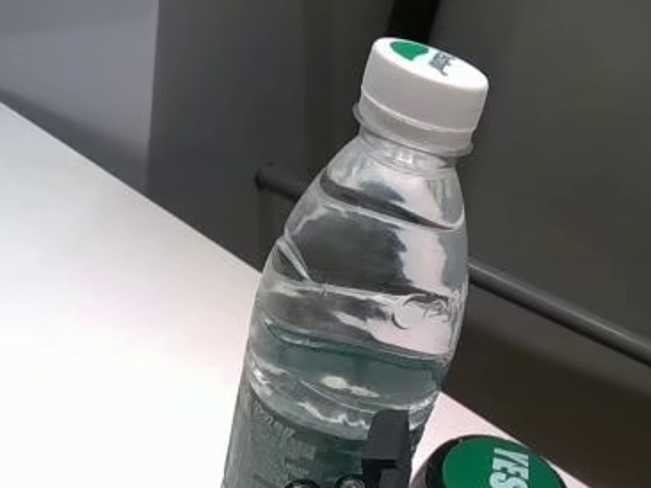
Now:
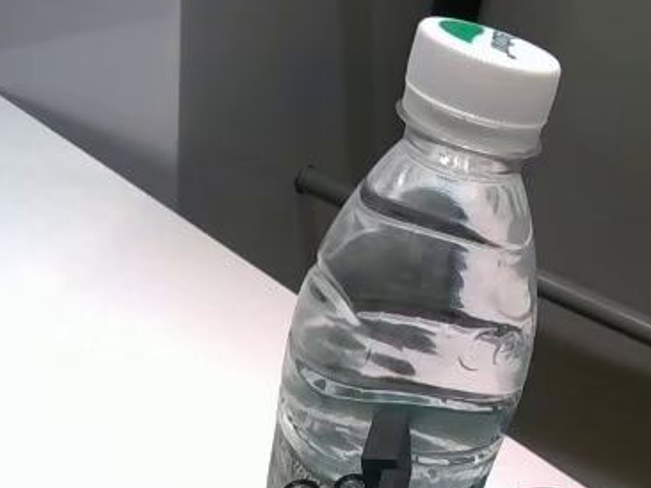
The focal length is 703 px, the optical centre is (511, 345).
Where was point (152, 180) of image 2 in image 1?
[122, 168]
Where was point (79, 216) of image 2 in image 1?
[56, 197]
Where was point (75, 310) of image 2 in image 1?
[59, 280]
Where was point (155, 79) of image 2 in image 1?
[129, 74]
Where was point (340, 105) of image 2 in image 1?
[299, 105]
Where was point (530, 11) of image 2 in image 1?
[479, 24]
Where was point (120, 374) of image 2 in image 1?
[104, 335]
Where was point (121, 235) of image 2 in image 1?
[98, 216]
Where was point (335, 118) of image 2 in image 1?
[294, 117]
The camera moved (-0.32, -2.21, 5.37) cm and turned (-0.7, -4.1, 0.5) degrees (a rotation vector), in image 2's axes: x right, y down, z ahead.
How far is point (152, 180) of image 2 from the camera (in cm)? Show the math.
Same point in image 1: (122, 168)
Lens distortion: small
With the camera's turn undone = (122, 168) rotated by (0.7, 4.1, -0.5) degrees = (183, 168)
Parallax in x = 183 - 152 = 31 px
Pixels from centre = 183 - 511 = -328 px
Depth = (focal length * move right - pixels from centre * move ahead) / parallax = (703 * (-0.32) - (-328) * 5.37) / 31 = (-224.96 - (-1761.36)) / 31 = 1536.4 / 31 = 49.6 cm
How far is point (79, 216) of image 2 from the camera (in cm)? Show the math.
Same point in image 1: (56, 197)
Lens distortion: small
With the camera's turn undone = (56, 197) rotated by (0.7, 4.1, -0.5) degrees = (122, 198)
Parallax in x = 122 - 79 = 43 px
Pixels from centre = 122 - 511 = -389 px
Depth = (focal length * move right - pixels from centre * move ahead) / parallax = (703 * (-0.32) - (-389) * 5.37) / 43 = (-224.96 - (-2088.93)) / 43 = 1863.97 / 43 = 43.3 cm
